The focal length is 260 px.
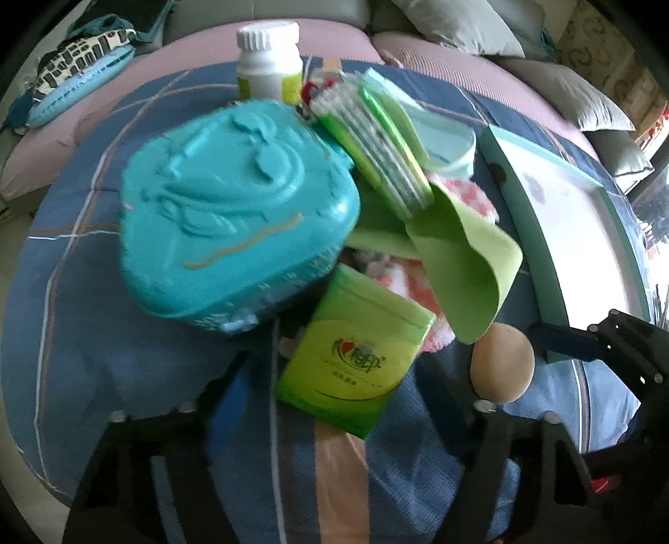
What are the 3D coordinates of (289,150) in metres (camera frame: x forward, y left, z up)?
(0.071, 0.013, 0.043)

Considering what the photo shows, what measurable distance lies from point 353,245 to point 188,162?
8.3 cm

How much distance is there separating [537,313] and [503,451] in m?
0.147

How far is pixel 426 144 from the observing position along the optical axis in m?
0.094

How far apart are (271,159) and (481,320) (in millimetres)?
81

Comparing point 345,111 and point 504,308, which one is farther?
point 504,308

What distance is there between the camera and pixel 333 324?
0.331 ft

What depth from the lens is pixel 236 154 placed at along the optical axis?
0.068 m

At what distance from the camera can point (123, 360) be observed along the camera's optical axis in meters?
0.109

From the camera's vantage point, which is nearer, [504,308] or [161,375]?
[161,375]

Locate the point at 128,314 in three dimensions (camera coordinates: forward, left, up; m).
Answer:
(0.120, 0.125, -0.016)

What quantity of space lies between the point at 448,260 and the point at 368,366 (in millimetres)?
52

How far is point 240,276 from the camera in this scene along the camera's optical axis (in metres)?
0.063

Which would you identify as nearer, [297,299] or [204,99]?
[297,299]

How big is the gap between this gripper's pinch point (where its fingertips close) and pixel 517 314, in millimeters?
131

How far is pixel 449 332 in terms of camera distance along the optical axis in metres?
0.119

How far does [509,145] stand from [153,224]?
0.316 meters

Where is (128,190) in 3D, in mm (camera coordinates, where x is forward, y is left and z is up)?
(63, 71, 34)

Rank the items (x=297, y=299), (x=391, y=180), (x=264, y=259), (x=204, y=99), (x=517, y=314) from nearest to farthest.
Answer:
1. (x=264, y=259)
2. (x=391, y=180)
3. (x=297, y=299)
4. (x=517, y=314)
5. (x=204, y=99)

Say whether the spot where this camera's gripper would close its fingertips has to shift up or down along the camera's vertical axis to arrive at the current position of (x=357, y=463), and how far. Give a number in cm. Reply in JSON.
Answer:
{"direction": "down", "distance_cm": 5.1}

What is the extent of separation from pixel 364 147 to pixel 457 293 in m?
0.063

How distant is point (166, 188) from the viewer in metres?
0.063

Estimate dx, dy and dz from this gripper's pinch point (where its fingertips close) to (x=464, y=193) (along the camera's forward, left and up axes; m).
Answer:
(0.041, -0.103, 0.109)

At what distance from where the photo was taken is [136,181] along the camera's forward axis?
0.065m

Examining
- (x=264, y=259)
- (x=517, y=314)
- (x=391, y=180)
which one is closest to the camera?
(x=264, y=259)

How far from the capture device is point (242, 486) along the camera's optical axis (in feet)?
0.310

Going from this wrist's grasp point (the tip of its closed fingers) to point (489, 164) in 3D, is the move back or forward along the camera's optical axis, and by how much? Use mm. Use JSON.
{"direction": "forward", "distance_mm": 66}
